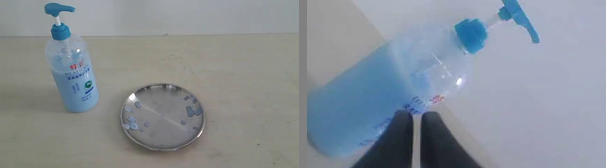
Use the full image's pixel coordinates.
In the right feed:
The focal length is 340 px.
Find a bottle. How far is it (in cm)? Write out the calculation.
Position in the image: (384, 93)
Endpoints: (307, 136), (520, 7)
Size in pixels = √((520 − 307)² + (136 − 7)²) = 249 px
Real size ≈ 26.7 cm
Depth = focal length × real size / size in pixels = 340 × 26.7 / 249 = 36.5 cm
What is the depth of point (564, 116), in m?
0.701
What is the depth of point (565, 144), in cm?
73.0
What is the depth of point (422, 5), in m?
0.666
